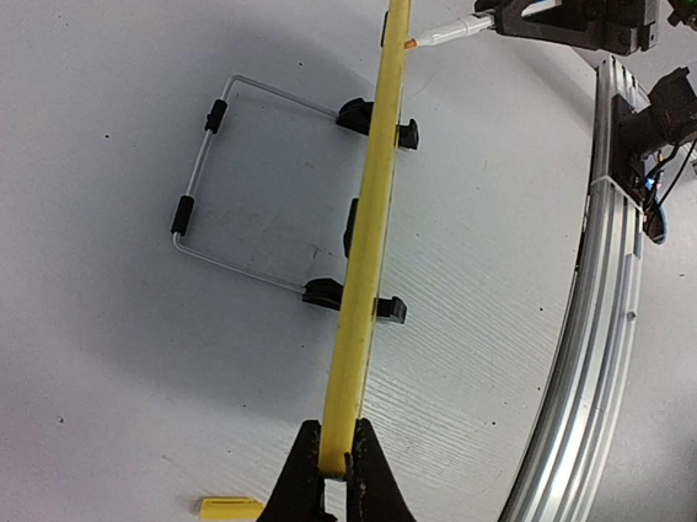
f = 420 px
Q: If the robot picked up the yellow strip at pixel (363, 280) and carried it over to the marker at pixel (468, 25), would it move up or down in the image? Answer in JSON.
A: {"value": "up"}
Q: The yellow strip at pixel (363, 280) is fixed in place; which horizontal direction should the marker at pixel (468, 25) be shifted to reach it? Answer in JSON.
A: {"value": "left"}
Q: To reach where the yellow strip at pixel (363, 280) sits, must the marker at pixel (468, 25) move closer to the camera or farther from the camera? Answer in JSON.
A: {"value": "closer"}
